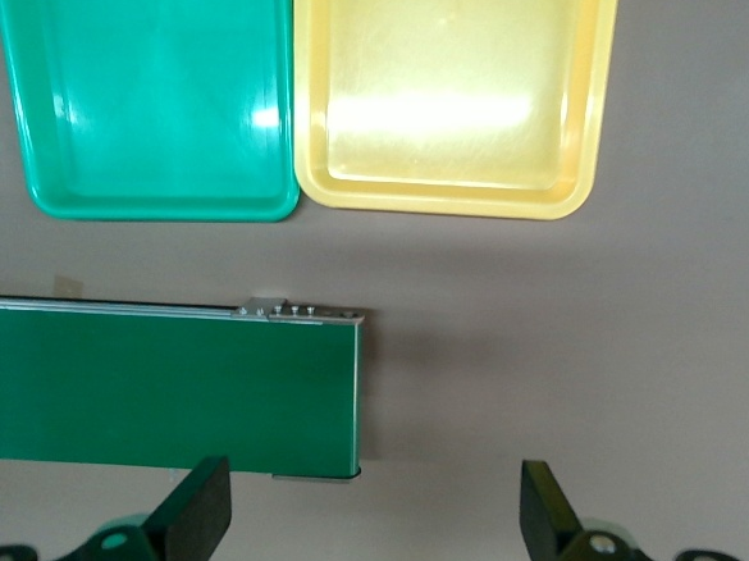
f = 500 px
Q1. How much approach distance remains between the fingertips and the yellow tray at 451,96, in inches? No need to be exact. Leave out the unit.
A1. 12

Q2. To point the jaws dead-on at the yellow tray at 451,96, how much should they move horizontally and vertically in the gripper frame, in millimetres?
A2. right 48, up 202

